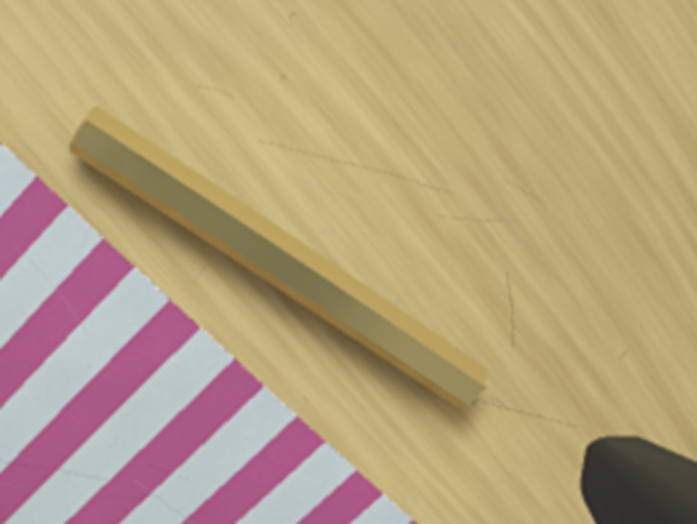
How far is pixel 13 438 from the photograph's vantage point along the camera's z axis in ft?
0.512

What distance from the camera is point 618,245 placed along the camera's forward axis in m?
0.160

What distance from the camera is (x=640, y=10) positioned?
5.94 inches

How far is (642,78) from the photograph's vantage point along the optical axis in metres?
0.154

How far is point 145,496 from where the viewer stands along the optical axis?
0.527 feet

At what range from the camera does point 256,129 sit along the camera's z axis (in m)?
0.149

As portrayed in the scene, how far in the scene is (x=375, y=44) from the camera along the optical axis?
0.148m

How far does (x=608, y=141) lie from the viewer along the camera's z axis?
155mm

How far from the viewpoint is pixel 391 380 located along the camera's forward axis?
6.34 inches
